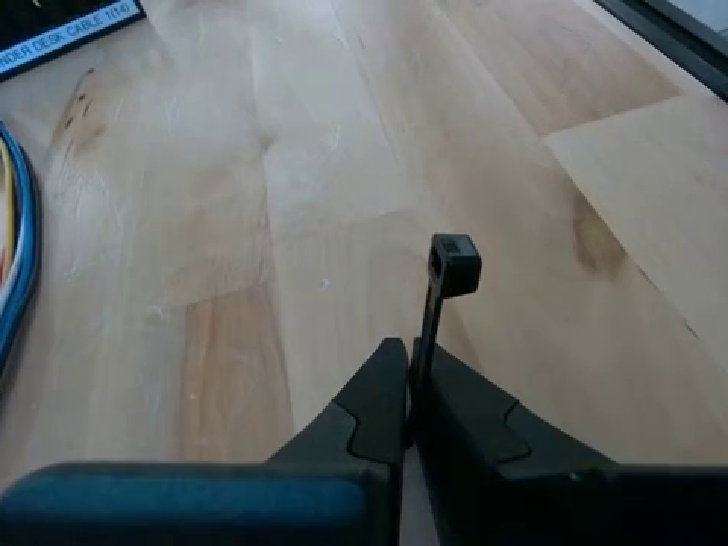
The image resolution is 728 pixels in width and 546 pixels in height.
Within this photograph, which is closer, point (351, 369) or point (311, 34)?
point (351, 369)

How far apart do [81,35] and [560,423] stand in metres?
0.315

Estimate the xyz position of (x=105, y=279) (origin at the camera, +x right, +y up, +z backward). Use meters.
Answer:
(-0.082, -0.002, -0.154)

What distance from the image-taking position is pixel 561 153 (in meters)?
0.147

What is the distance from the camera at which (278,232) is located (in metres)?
0.152

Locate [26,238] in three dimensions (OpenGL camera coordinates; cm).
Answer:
(-11.9, 1.2, -17.0)

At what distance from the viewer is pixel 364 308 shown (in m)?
0.128

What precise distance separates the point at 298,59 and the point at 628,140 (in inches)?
5.53

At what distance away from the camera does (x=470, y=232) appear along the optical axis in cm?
13.6

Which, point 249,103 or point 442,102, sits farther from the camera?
point 249,103

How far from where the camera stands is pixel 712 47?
0.534ft

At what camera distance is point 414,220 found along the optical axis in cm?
14.3

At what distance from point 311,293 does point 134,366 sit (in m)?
0.052

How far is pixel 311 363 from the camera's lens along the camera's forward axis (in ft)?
0.396

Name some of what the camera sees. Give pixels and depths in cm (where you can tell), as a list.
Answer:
- light wooden tabletop (326, 182): 16.1 cm
- thin black plastic zip tie (442, 281)

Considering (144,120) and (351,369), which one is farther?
(144,120)

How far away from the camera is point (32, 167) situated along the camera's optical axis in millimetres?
207

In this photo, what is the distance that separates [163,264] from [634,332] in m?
0.132
